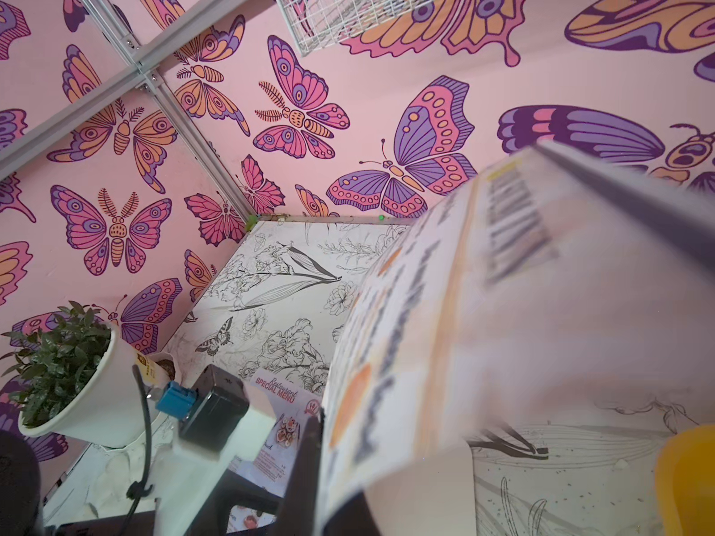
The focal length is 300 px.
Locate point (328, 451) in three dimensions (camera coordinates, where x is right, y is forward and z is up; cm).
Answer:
(-0.8, 7.4, -4.2)

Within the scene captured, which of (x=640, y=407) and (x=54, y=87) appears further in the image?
(x=54, y=87)

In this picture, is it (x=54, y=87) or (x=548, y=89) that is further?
(x=54, y=87)

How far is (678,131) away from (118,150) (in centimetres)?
86.2

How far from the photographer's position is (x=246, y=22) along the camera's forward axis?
447 millimetres

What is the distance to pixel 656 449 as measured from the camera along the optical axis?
0.947 ft

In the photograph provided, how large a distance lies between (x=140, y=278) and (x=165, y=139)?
304 mm

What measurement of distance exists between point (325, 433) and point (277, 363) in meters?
0.423

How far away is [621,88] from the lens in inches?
13.81

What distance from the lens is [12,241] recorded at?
1.461 ft

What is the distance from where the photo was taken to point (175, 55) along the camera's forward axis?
1.784ft

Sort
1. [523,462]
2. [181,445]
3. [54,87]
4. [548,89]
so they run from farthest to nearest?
[54,87]
[548,89]
[523,462]
[181,445]

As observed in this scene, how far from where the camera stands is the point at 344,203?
65.7 centimetres

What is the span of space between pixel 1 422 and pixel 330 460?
0.751 meters

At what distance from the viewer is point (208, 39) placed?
493 mm

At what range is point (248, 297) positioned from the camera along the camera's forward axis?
0.604 metres

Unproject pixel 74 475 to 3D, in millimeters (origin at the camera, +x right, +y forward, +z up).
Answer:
(-495, 474, -340)
